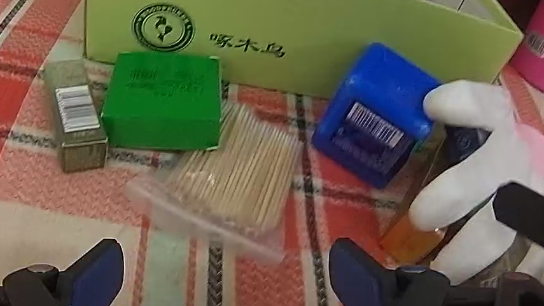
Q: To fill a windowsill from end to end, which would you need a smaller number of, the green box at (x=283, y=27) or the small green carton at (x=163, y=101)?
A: the green box
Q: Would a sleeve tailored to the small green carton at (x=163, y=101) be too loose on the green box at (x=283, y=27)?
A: no
